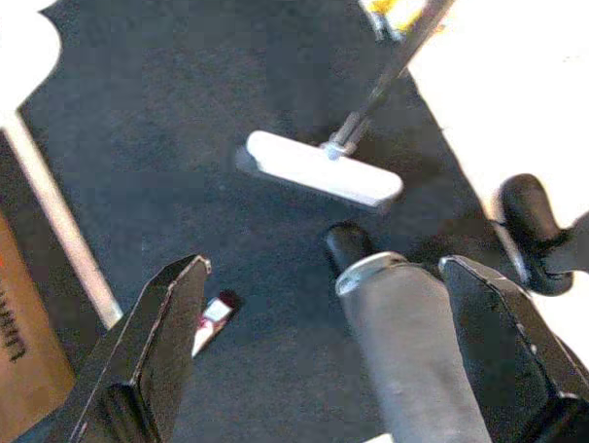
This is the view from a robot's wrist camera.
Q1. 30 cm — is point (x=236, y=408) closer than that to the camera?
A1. nope

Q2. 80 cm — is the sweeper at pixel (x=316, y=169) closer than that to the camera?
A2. yep

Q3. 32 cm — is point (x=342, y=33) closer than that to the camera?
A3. nope

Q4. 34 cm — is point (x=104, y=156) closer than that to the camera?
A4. nope

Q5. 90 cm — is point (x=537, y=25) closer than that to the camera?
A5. yep

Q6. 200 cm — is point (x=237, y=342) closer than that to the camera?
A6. yep

